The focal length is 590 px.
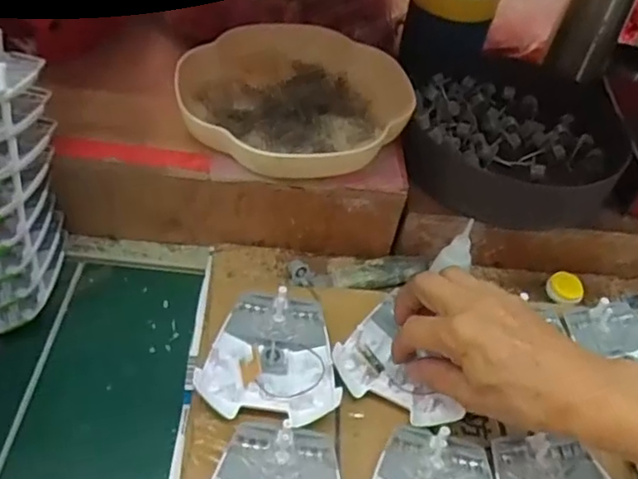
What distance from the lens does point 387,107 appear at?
530mm

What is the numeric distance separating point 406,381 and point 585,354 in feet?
0.447

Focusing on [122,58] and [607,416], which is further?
[122,58]

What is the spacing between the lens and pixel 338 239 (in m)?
0.526

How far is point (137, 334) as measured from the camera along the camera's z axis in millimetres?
470

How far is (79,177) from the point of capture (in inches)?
18.65

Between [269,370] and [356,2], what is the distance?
367 mm

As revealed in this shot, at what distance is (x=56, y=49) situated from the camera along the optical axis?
1.758 feet

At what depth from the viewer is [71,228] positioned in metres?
0.510

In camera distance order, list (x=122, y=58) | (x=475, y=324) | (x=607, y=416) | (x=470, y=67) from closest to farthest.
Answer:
(x=607, y=416)
(x=475, y=324)
(x=122, y=58)
(x=470, y=67)

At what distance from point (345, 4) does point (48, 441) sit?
1.499ft

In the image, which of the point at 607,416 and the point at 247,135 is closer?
the point at 607,416

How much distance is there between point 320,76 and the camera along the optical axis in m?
0.545

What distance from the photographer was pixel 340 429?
426 mm

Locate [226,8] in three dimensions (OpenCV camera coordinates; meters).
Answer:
(-0.090, -0.225, 0.575)

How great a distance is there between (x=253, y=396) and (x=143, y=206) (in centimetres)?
19.2

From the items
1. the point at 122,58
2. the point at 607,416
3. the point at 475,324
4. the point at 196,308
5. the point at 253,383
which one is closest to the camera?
the point at 607,416

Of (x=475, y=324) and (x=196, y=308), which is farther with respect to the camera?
(x=196, y=308)

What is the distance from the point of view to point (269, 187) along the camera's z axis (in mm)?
487

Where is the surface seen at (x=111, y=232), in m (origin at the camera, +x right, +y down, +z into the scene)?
(-0.184, -0.006, 0.522)

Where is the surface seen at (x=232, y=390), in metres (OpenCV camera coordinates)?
(-0.062, 0.109, 0.425)

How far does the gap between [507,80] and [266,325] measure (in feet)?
1.241
